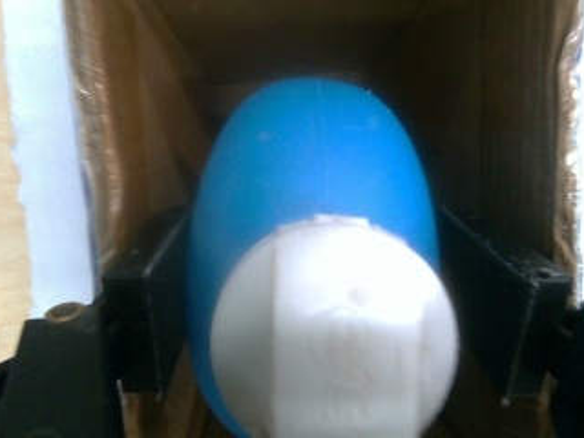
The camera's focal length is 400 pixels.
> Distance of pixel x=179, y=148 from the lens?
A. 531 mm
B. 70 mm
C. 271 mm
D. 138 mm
D
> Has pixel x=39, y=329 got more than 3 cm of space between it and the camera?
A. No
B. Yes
B
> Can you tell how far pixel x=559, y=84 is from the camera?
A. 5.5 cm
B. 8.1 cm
B
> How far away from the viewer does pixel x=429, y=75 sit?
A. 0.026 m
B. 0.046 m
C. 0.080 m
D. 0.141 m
D
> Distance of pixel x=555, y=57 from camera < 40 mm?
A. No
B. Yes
A
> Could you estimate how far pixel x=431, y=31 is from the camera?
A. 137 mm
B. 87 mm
A
